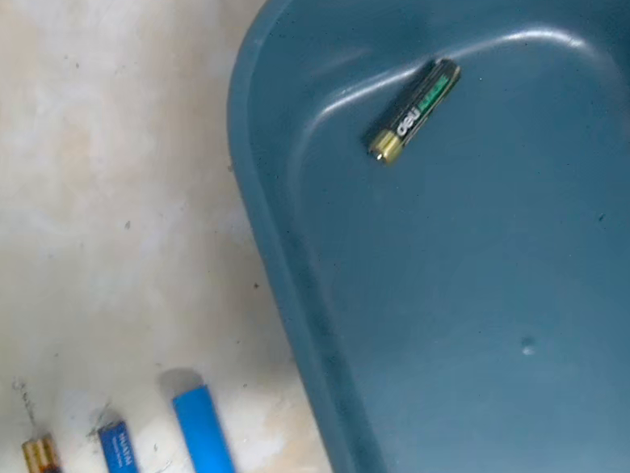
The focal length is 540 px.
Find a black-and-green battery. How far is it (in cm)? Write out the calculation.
Pixel: (431, 88)
Opposite edges: (375, 157), (453, 61)
Apparent size = sqrt((453 - 375)^2 + (157 - 61)^2) = 124 px
True size ≈ 4.5 cm
Distance = focal length * true size / apparent size = 540 * 4.5 / 124 = 19.6 cm
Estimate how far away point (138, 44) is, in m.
0.216
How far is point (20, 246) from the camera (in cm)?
20.8
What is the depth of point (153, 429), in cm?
20.1
